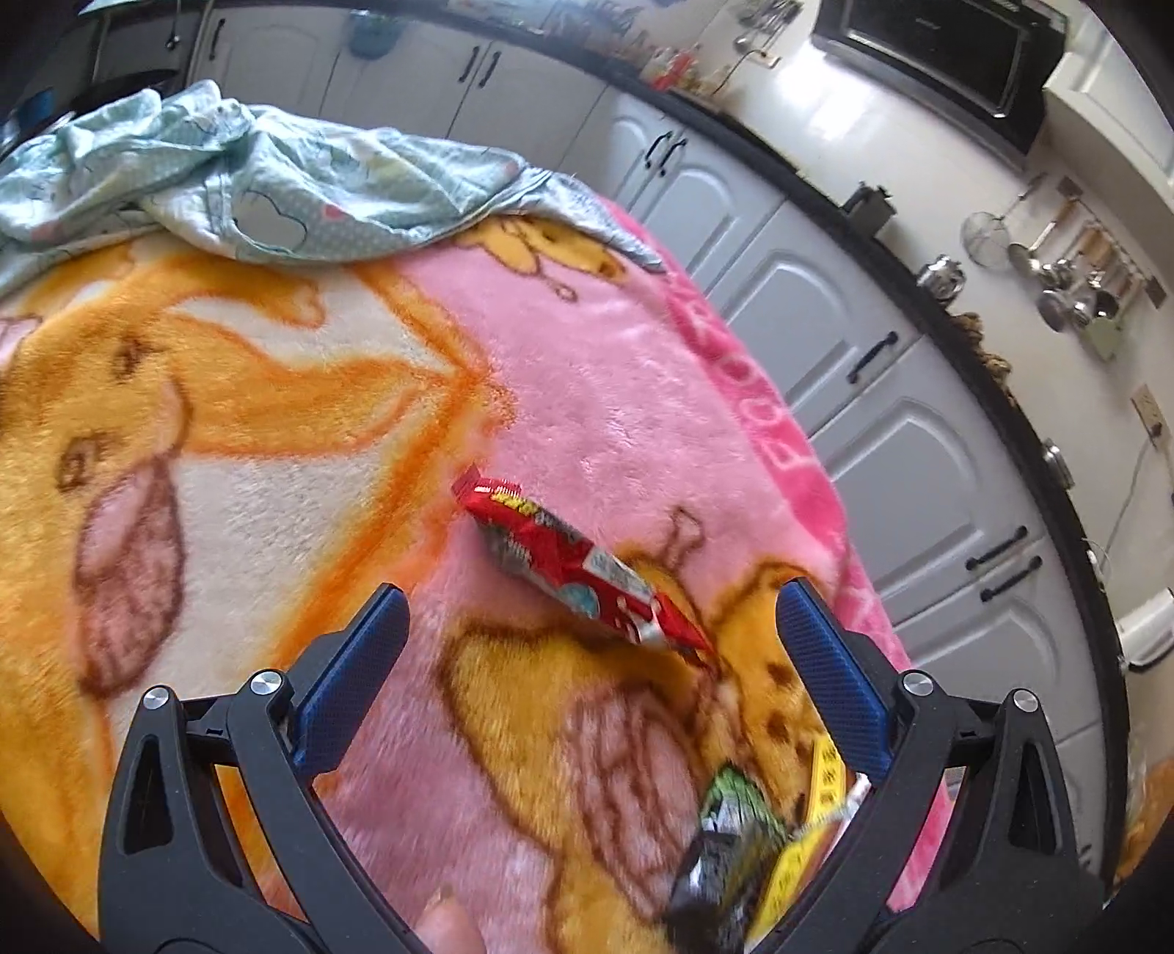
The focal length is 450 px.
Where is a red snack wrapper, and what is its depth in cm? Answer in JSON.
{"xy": [580, 569], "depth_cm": 15.1}
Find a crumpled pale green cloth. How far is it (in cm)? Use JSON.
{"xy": [279, 184], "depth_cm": 16.7}
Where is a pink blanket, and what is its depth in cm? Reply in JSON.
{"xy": [624, 397], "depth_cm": 24.7}
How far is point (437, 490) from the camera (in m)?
0.16
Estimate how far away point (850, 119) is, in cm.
97.3
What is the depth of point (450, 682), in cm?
12.2
